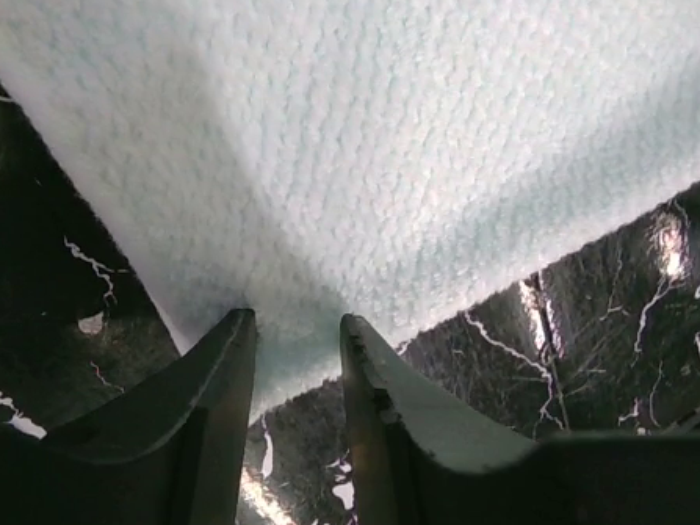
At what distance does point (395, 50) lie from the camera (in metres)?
0.131

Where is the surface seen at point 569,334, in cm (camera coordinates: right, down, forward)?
(7.6, 2.5, 21.8)

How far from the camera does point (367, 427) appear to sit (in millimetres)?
82

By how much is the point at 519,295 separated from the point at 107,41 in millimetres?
142

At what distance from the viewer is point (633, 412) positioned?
0.261 meters

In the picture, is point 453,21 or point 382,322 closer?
point 453,21

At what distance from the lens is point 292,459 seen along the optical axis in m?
0.189

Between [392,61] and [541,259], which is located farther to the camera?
[541,259]

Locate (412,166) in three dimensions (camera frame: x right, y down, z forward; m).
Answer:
(0.015, -0.022, 0.145)

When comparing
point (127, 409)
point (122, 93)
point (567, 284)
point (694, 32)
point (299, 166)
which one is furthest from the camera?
point (567, 284)

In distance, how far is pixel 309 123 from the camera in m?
0.131

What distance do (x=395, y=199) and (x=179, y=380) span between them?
0.234 ft

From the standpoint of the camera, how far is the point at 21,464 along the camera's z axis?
0.119 feet

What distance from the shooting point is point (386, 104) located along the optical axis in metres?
0.136

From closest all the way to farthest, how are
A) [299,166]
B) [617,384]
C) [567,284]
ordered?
[299,166] < [567,284] < [617,384]

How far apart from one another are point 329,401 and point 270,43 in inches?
4.23

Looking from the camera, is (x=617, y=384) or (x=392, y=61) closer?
(x=392, y=61)

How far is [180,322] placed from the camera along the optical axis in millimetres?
146

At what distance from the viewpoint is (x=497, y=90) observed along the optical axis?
145 mm

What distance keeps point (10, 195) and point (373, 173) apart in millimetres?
78

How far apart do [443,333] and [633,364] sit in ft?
0.320

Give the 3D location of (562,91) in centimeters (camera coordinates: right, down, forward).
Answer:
(5.2, -4.2, 15.2)
